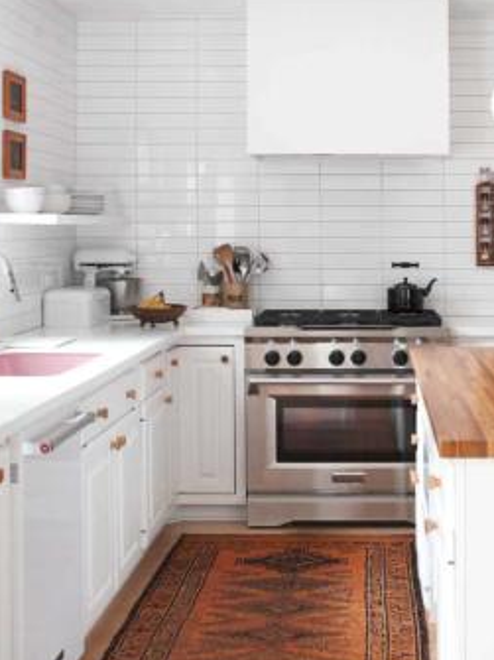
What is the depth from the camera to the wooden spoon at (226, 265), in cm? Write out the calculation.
Edges: (222, 243), (225, 283)
Actual size parallel to the image plane ≈ 21.4 cm
Apparent size = √((225 − 222)² + (283 − 243)²) = 40 px
Focal length ≈ 1010 px
Depth = focal length × actual size / apparent size = 1010 × 21.4 / 40 = 540.4 cm
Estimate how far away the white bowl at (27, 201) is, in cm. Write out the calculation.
Edges: (4, 197), (45, 197)
Actual size parallel to the image plane ≈ 17.5 cm
Apparent size = 45 − 4 = 41 px
Depth = focal length × actual size / apparent size = 1010 × 17.5 / 41 = 431.1 cm
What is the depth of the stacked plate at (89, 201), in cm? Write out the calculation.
Edges: (70, 202), (106, 205)
Actual size parallel to the image plane ≈ 17.4 cm
Apparent size = √((106 − 70)² + (205 − 202)²) = 36 px
Depth = focal length × actual size / apparent size = 1010 × 17.4 / 36 = 488.2 cm
